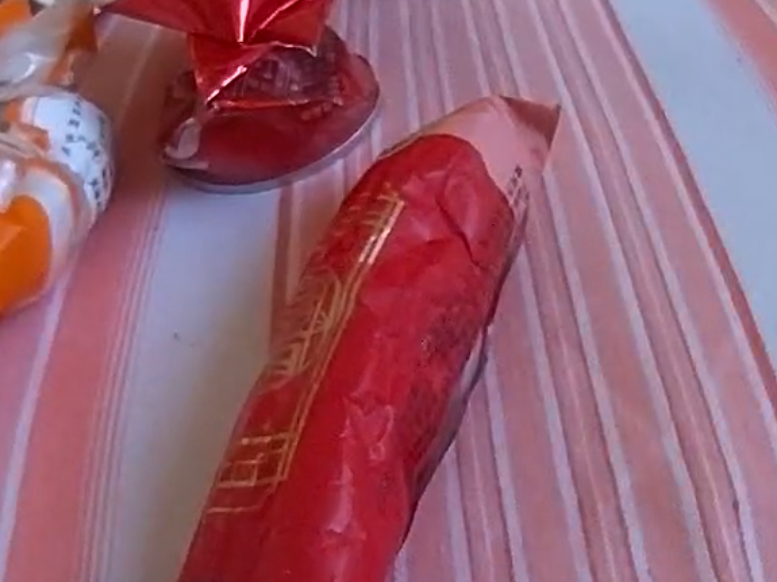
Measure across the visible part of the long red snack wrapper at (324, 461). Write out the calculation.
Actual span ≈ 2.6 cm
Edge pixels: (236, 428), (418, 496)
Apparent span = sqrt((418 - 236)^2 + (496 - 428)^2) = 194 px
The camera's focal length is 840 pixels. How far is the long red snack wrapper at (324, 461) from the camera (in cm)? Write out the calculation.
Distance = focal length * actual span / apparent span = 840 * 2.6 / 194 = 11.3 cm
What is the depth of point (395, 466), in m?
0.107
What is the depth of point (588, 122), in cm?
17.9
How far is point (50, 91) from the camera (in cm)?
14.8
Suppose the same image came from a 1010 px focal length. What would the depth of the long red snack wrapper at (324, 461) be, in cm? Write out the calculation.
Distance = focal length * actual span / apparent span = 1010 * 2.6 / 194 = 13.5 cm
